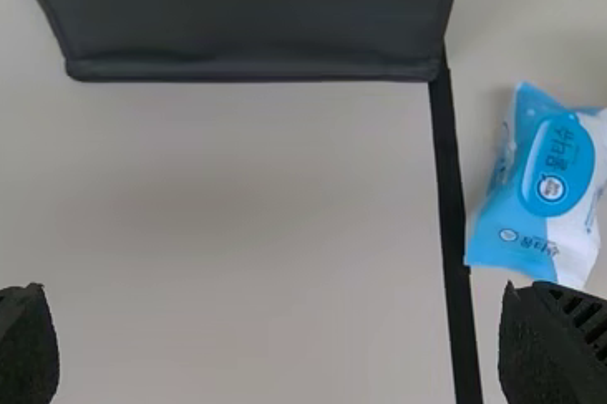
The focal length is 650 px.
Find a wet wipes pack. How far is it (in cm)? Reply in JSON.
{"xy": [538, 219], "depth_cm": 42.4}
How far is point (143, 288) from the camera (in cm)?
45.2
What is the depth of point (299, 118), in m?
0.509
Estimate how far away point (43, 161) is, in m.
0.491
